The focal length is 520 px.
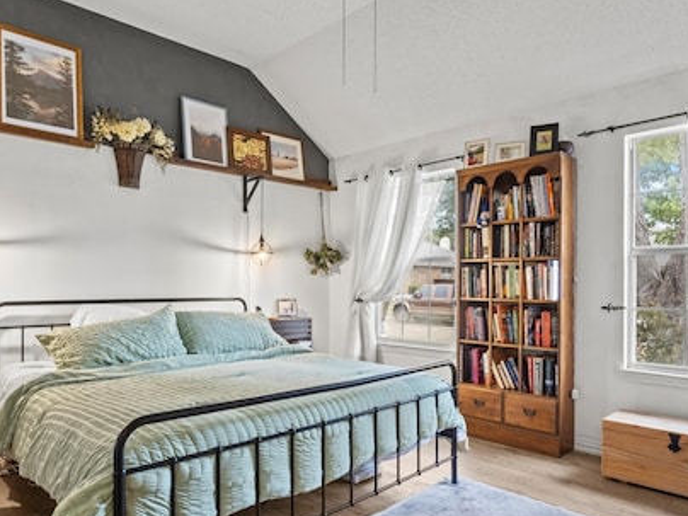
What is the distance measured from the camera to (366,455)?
8.19 ft

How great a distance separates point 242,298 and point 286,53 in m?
2.21

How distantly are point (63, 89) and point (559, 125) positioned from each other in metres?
3.60

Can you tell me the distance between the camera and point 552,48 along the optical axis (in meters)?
3.71

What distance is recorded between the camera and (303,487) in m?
2.20

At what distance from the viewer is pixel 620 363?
11.9 ft

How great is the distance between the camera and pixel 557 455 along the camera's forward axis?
3.62 meters

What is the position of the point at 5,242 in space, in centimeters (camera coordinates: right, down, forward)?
(-228, -10, 340)

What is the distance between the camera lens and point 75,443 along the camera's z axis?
1.90 metres

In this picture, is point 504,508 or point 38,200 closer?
point 504,508

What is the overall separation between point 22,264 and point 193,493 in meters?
2.46

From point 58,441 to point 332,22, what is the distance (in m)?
3.54

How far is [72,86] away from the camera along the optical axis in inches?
148

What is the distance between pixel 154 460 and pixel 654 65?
3708 millimetres

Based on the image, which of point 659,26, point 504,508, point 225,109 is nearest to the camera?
point 504,508

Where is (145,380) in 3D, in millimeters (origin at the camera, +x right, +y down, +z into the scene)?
(-1054, 650, 2672)

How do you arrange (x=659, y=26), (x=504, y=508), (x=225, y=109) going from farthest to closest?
(x=225, y=109) → (x=659, y=26) → (x=504, y=508)

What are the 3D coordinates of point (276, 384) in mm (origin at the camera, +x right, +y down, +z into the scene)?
(-347, 643, 2608)

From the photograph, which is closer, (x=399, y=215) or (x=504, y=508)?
(x=504, y=508)

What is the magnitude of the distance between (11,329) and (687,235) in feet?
14.7

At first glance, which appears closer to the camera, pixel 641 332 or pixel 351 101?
pixel 641 332

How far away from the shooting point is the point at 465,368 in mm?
4263

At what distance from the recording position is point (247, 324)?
382cm
